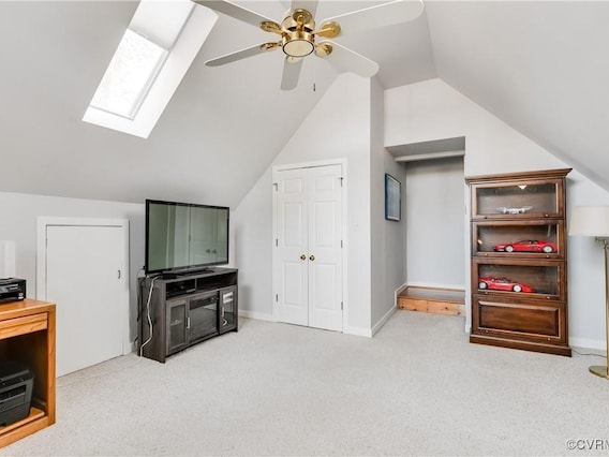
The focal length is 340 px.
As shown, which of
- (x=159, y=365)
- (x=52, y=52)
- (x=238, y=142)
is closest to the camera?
(x=52, y=52)

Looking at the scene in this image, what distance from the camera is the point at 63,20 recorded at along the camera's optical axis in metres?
1.82

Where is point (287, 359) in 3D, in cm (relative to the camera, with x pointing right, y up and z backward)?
(-16, -119, -307)

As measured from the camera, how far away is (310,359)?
3.09 m

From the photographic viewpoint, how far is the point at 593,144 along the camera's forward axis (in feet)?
8.55

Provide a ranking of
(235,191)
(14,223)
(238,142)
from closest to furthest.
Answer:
(14,223) < (238,142) < (235,191)

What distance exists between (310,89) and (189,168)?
1645 millimetres

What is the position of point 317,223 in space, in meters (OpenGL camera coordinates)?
(0.16, 0.06, -4.12)

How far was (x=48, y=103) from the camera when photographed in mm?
2088

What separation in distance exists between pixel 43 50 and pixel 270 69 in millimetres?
1823

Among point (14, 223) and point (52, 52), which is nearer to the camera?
point (52, 52)

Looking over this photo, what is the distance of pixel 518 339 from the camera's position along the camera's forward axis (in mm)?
3425

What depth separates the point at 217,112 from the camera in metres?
3.14

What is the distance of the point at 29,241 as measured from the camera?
247cm

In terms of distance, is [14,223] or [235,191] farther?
[235,191]

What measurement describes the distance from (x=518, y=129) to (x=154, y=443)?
4.18m

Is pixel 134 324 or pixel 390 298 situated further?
pixel 390 298

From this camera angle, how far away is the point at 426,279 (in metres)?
5.73

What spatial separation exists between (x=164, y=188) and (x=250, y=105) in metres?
1.21

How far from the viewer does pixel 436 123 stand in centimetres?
415

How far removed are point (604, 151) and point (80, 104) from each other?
372cm

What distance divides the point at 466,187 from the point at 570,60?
6.82ft

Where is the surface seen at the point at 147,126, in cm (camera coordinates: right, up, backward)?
(-130, 84, -275)
